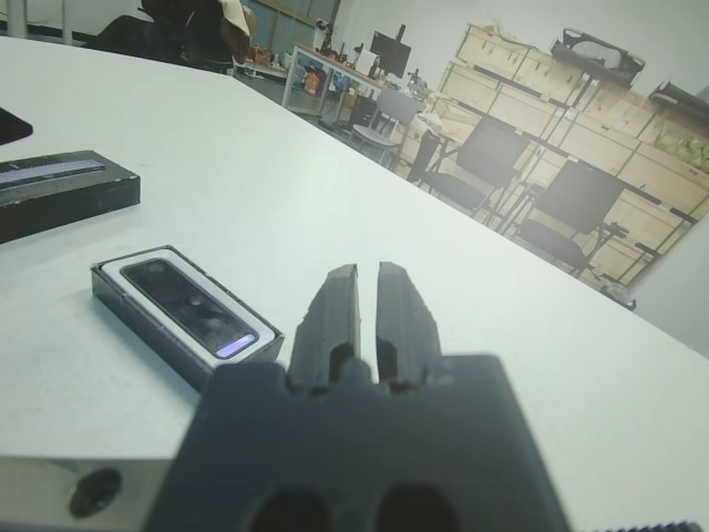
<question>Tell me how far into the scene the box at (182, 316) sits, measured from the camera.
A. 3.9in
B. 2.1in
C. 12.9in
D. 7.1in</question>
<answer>D</answer>
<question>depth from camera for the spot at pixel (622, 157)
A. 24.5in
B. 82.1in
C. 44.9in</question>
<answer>B</answer>
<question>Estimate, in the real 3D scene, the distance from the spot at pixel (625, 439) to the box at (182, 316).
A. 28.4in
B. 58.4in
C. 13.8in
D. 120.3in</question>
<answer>C</answer>
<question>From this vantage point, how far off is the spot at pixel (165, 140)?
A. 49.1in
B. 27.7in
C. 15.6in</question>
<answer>C</answer>
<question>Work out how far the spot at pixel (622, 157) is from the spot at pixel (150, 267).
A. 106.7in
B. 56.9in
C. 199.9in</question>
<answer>A</answer>
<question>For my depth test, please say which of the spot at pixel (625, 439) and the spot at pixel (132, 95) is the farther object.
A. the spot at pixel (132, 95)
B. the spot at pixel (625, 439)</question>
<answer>A</answer>
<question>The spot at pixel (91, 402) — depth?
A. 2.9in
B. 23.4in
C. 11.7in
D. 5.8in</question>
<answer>D</answer>
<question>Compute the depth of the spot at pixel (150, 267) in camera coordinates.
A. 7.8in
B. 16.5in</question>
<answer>A</answer>
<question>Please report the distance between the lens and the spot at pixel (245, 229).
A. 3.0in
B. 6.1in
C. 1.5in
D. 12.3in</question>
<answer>D</answer>
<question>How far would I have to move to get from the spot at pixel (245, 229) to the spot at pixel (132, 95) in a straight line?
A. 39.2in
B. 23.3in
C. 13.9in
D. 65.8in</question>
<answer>C</answer>
